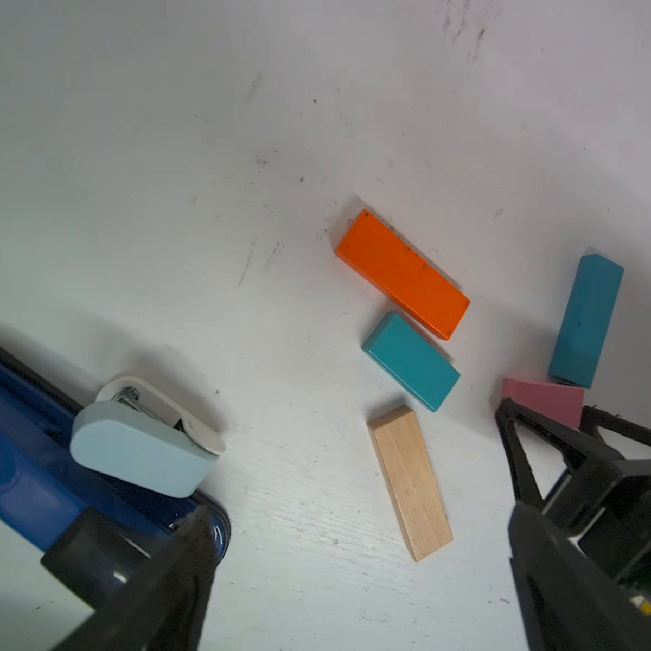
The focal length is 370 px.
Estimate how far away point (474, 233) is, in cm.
25.2
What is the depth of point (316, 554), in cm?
23.0
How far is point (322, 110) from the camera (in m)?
0.22
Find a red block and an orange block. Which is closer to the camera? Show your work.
Red block: pixel (557, 401), depth ≈ 25.8 cm
Orange block: pixel (372, 249), depth ≈ 21.7 cm
Depths: 21.7 < 25.8
Closer to the camera: orange block
